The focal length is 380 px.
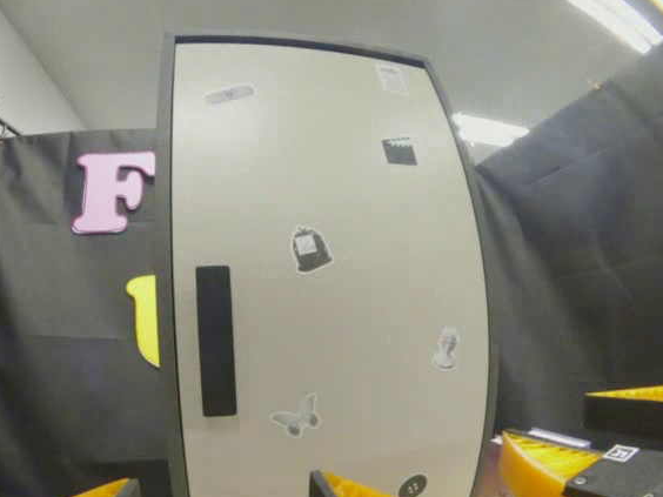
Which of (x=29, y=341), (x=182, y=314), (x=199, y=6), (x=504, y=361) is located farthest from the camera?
(x=199, y=6)

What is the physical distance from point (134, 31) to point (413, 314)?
2.62 metres

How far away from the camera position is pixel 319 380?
0.36 m

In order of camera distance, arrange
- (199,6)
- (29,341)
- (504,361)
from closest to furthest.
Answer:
(29,341), (504,361), (199,6)

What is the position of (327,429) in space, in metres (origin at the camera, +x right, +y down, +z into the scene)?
(0.006, 0.209, 0.349)

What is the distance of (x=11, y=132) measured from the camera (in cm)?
105.8

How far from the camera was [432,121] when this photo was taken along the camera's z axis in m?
0.49

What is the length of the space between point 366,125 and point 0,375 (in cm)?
111.3

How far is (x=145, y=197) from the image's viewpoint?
118.0cm

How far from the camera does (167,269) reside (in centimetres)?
32.9

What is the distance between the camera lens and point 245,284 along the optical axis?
35.3 cm

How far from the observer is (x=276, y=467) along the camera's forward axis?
0.33 metres

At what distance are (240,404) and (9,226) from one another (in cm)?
105.4

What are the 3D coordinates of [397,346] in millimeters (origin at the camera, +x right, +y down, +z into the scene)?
(76, 116, 392)

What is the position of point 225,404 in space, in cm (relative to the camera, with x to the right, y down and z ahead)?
(-9.4, 16.9, 31.8)

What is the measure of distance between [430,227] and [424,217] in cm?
1.4

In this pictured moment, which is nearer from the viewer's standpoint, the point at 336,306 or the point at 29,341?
the point at 336,306

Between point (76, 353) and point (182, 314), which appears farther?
point (76, 353)

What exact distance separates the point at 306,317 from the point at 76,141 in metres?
1.32

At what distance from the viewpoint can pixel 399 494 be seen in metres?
0.36

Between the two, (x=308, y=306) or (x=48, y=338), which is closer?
(x=308, y=306)

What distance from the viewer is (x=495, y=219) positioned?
129.2 cm

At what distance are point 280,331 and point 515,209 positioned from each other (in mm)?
1225
